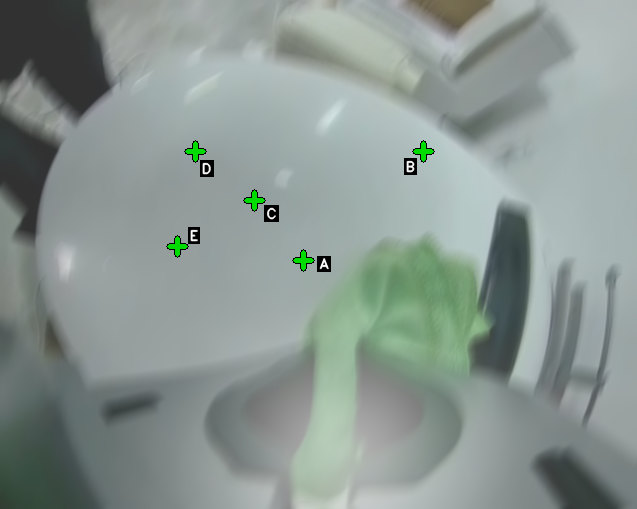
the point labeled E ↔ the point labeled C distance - 56 millimetres
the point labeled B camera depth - 147 millimetres
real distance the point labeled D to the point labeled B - 187 millimetres
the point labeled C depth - 120 millimetres
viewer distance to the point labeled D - 121 millimetres
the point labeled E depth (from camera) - 109 millimetres
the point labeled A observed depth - 118 millimetres
